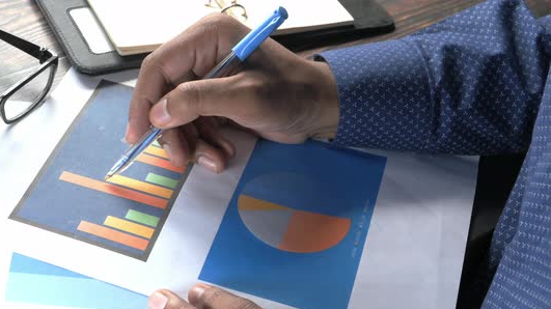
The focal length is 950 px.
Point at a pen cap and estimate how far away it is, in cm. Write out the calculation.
Position in the image: (259, 34)
Edge pixels: (237, 55), (286, 10)
Span in pixels = sqrt((286 - 237)**2 + (55 - 10)**2) = 67 px
Real span ~ 3.9 cm
Distance from the camera = focal length * real span / span in pixels = 950 * 3.9 / 67 = 55.3 cm
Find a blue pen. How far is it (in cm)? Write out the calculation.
Position in the image: (215, 72)
Edge pixels: (105, 177), (285, 11)
Span in pixels = sqrt((285 - 105)**2 + (177 - 11)**2) = 245 px
Real span ~ 14.6 cm
Distance from the camera = focal length * real span / span in pixels = 950 * 14.6 / 245 = 56.6 cm
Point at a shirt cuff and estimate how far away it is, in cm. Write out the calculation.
Position in the image: (382, 95)
Edge pixels: (360, 46), (404, 149)
Span in pixels = sqrt((404 - 360)**2 + (149 - 46)**2) = 112 px
Real span ~ 7.1 cm
Distance from the camera = focal length * real span / span in pixels = 950 * 7.1 / 112 = 60.2 cm
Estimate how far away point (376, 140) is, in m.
0.600
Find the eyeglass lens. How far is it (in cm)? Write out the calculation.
Position in the image: (28, 95)
Edge pixels: (5, 116), (52, 71)
Span in pixels = sqrt((52 - 5)**2 + (116 - 71)**2) = 65 px
Real span ~ 4.1 cm
Distance from the camera = focal length * real span / span in pixels = 950 * 4.1 / 65 = 59.9 cm
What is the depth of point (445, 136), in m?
0.598
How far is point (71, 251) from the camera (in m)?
0.535
